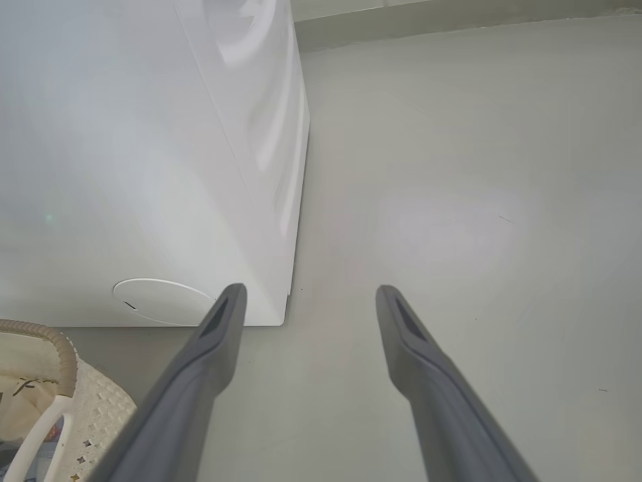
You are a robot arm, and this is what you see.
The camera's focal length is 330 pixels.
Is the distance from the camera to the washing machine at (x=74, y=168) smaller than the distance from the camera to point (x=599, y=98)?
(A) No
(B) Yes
(B)
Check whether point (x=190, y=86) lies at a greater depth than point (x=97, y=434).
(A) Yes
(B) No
(B)
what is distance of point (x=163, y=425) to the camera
2 inches
